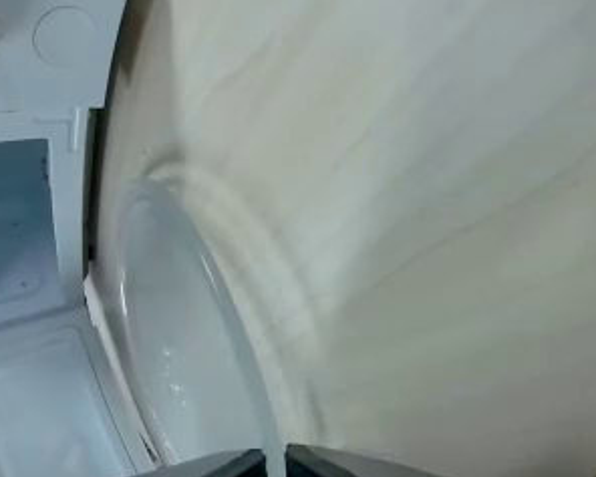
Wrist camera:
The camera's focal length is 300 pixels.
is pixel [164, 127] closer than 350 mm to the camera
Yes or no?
yes
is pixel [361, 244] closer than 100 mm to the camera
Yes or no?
yes
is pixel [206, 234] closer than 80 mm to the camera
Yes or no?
no
